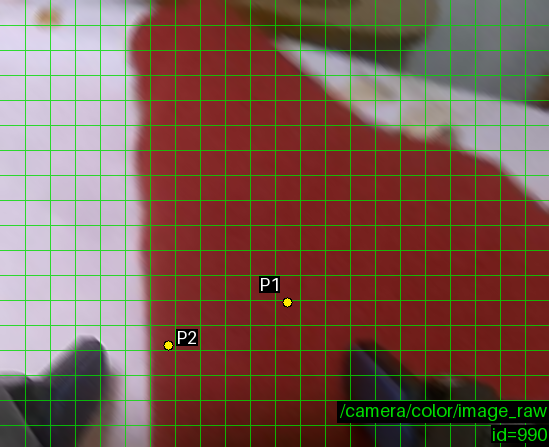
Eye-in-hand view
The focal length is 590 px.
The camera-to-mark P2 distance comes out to 6 inches.
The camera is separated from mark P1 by 6 inches.
